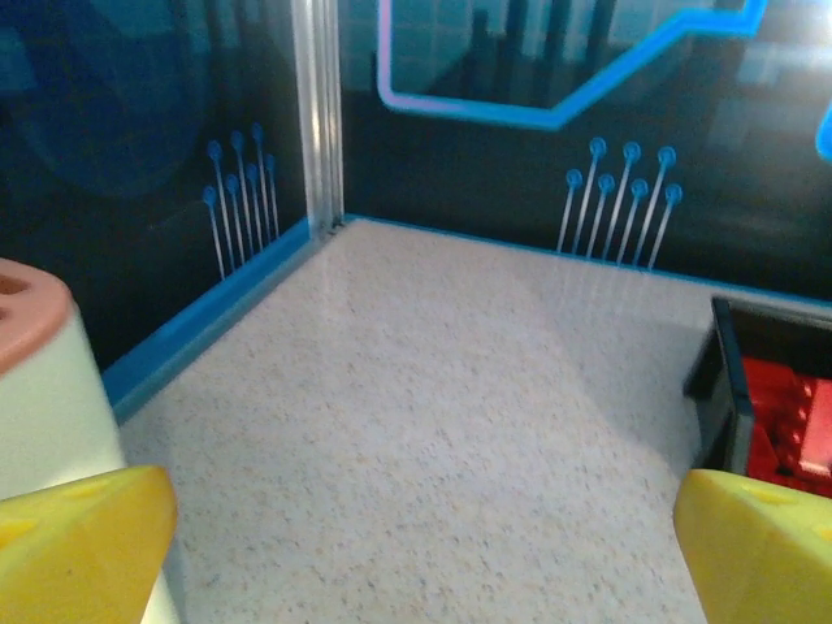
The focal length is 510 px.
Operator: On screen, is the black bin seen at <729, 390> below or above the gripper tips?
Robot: above
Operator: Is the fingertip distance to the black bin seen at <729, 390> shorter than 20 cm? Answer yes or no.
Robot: no
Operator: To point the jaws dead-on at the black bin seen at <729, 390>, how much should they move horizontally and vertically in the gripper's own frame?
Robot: 18.6 cm to the right and 10.9 cm down
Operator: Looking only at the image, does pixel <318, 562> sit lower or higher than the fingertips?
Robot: lower
